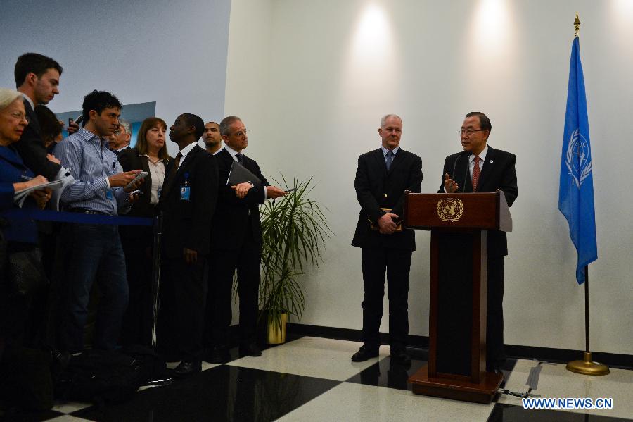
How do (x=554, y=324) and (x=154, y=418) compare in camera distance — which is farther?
(x=554, y=324)

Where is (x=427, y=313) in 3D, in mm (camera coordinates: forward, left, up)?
(4156, -901, -830)

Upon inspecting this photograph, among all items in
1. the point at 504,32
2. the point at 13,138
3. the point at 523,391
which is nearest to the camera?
the point at 13,138

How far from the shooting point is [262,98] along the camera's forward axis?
16.1ft

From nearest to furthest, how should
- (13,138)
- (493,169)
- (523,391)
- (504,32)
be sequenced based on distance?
1. (13,138)
2. (523,391)
3. (493,169)
4. (504,32)

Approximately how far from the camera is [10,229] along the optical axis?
6.86ft

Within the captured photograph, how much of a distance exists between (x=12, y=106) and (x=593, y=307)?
3.83 metres

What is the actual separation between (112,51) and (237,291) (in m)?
2.69

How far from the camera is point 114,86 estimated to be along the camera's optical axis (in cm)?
496

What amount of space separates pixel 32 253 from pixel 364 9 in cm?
364

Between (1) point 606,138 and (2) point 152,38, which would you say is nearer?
(1) point 606,138

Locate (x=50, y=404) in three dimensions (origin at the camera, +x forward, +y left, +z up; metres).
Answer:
(2.15, 1.11, -0.81)

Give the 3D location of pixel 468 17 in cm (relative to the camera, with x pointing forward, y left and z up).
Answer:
(433, -128, 162)

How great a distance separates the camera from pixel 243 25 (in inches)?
181

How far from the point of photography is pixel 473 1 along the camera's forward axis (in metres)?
4.33

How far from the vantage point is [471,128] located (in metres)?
3.41

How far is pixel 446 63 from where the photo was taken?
4.35 metres

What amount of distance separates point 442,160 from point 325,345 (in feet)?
5.90

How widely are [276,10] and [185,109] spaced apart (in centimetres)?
140

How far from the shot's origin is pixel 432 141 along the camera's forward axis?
14.2ft

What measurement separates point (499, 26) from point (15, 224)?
3796mm

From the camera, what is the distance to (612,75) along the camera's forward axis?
12.6 feet

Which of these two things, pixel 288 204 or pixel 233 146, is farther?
pixel 288 204
